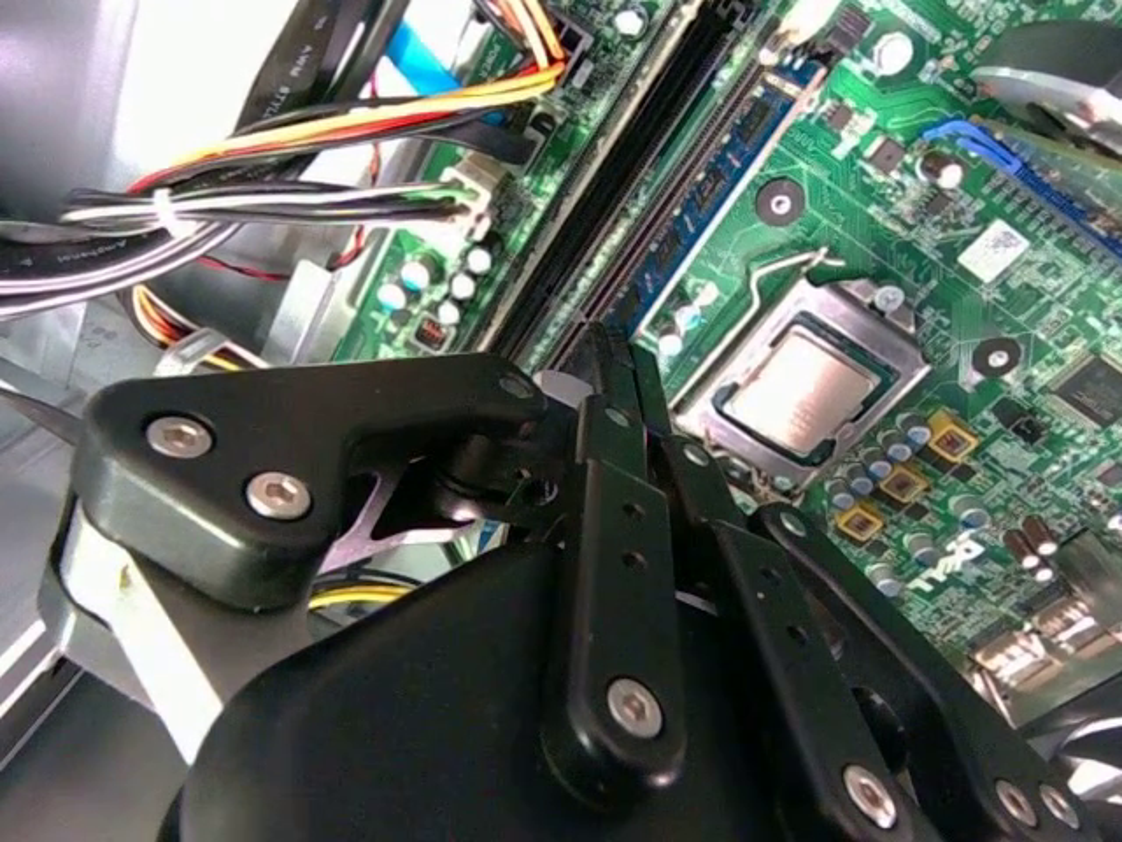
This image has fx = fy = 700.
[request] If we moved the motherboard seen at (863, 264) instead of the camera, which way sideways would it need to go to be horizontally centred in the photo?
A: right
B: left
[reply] B
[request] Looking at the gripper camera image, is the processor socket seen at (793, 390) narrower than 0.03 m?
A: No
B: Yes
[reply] A
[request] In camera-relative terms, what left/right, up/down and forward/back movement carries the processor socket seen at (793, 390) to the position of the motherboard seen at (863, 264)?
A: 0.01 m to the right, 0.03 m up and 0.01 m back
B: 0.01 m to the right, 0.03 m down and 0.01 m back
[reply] A
